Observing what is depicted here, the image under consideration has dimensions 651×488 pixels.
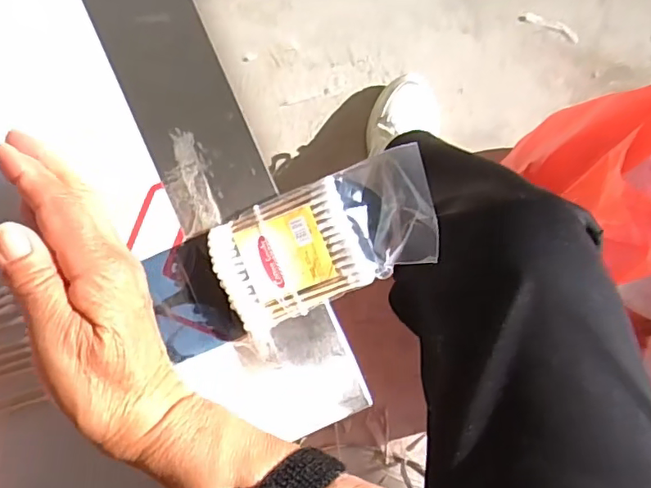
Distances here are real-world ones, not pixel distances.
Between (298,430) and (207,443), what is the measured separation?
3.00 inches

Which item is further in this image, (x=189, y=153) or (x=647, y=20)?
(x=647, y=20)

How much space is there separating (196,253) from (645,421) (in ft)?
0.810

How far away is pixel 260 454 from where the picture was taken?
0.804 feet

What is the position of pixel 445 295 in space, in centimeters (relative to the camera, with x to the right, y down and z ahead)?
(7.1, 3.0, 33.3)

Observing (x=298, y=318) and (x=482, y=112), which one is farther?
(x=482, y=112)

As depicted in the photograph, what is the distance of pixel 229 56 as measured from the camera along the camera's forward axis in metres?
0.761

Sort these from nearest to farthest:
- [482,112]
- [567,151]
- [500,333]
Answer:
[500,333]
[567,151]
[482,112]

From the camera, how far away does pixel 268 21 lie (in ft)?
2.538

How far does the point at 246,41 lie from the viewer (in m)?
0.761

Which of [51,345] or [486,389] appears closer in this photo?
[51,345]

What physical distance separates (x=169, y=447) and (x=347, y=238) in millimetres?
131

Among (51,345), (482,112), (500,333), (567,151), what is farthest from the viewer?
(482,112)

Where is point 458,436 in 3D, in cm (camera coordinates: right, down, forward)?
(7.1, 10.3, 30.0)

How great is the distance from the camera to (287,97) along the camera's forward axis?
30.50 inches

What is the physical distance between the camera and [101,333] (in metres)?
0.230

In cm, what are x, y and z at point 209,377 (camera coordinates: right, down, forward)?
(-6.4, 7.3, 30.9)

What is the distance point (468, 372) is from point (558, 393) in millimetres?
45

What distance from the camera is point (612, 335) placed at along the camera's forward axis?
0.961ft

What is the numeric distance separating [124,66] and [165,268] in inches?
4.51

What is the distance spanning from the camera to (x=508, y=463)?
0.934 feet

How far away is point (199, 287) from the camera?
1.018ft

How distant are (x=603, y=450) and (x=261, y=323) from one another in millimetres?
182
